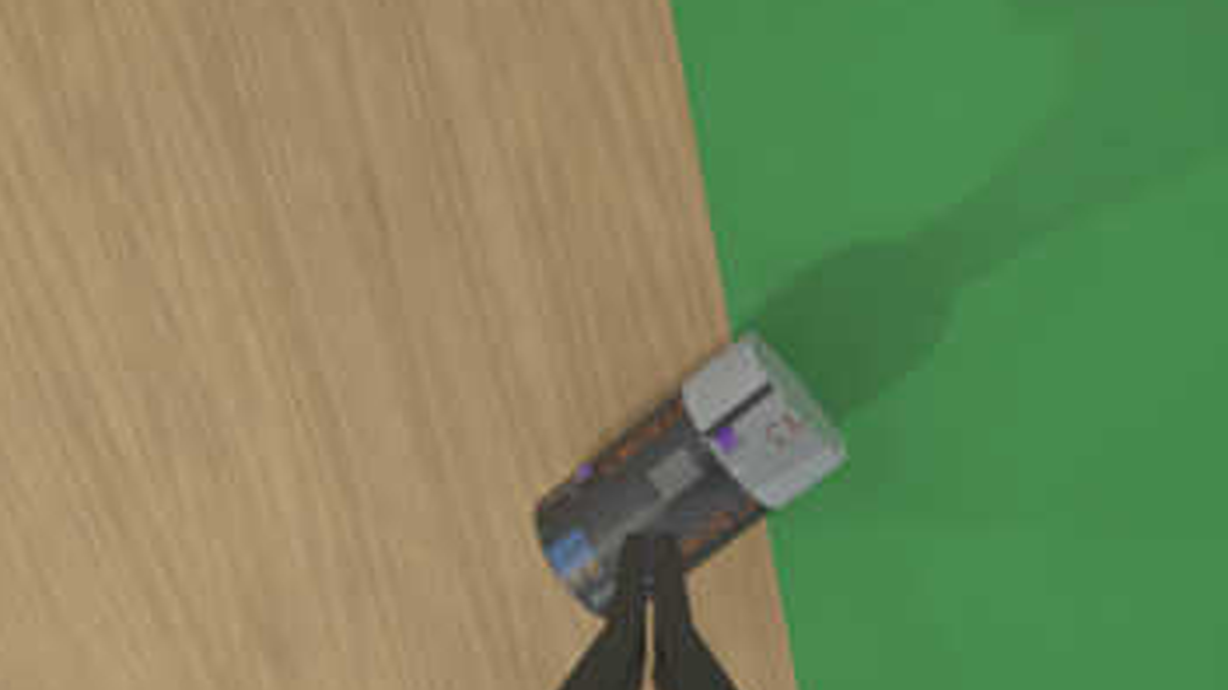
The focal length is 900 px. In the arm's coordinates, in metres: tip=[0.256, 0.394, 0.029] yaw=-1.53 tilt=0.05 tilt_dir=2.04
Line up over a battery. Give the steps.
Battery: at (690, 471)
Going straight down, the gripper lands at: (654, 516)
Offset right in the image: about 0.007 m
Offset up in the image: about 0.010 m
Image right, in the arm's axes = (cos(yaw), sin(yaw)) = (cos(-1.53), sin(-1.53)) = (0.041, -0.999)
Image up, in the arm's axes = (-sin(yaw), cos(yaw)) = (0.999, 0.041)
Move = offset right * image right + offset up * image up = 0.007 * (0.041, -0.999) + 0.010 * (0.999, 0.041) = (0.010, -0.007) m
New position = tip + move = (0.256, 0.394) + (0.010, -0.007) = (0.266, 0.387) m
Distance to move = sqrt(0.010^2 + (-0.007)^2) = 0.012 m
Lined up to begin with (within 0.02 m)? 0.012 < 0.02, so yes
